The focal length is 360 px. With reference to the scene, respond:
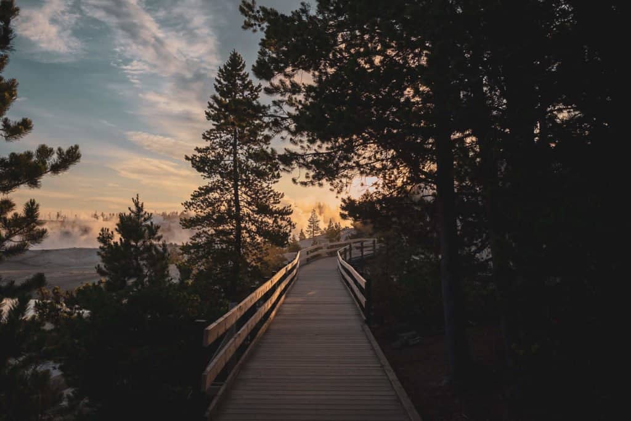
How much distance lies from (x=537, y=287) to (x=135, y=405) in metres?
7.51

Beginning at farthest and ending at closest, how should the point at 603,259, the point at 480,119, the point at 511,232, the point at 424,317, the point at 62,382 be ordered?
1. the point at 62,382
2. the point at 424,317
3. the point at 480,119
4. the point at 511,232
5. the point at 603,259

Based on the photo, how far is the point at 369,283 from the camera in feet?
32.0

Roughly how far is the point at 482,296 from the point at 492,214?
2.96m

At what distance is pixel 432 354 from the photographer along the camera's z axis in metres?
9.60

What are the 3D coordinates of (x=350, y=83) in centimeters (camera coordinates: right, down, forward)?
(68, -244, 700)

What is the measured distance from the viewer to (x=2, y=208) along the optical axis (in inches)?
538

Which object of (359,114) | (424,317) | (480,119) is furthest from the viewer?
(424,317)

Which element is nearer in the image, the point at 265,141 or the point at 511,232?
the point at 511,232

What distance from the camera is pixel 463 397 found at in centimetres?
674

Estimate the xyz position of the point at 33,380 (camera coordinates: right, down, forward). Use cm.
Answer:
(-848, 512, 1095)

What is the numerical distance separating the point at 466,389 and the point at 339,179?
17.2 ft

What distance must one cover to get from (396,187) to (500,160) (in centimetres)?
434

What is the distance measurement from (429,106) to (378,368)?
4646 mm

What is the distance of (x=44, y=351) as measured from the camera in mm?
11961

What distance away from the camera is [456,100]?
5.28 metres

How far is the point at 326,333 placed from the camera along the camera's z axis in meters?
8.72

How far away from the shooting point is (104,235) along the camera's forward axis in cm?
2148

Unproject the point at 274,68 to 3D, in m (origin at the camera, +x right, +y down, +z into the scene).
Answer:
(-0.99, -3.42, 8.77)

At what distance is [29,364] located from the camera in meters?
11.8

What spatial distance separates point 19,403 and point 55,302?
1280 centimetres

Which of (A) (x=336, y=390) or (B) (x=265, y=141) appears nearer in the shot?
(A) (x=336, y=390)

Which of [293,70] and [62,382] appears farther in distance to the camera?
[62,382]
